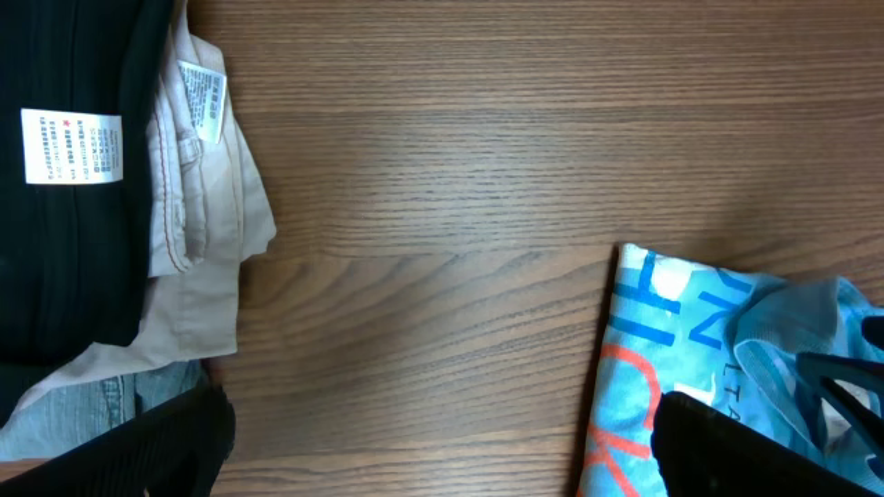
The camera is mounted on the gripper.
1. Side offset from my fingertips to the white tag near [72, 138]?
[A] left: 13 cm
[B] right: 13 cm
A
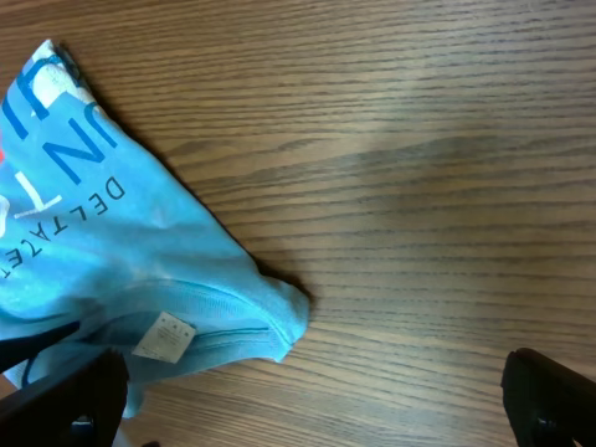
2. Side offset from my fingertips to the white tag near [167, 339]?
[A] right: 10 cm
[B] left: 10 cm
B
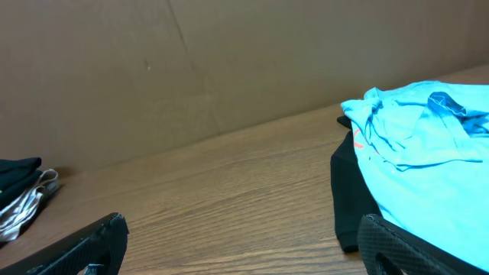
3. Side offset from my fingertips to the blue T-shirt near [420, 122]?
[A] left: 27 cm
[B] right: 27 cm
B
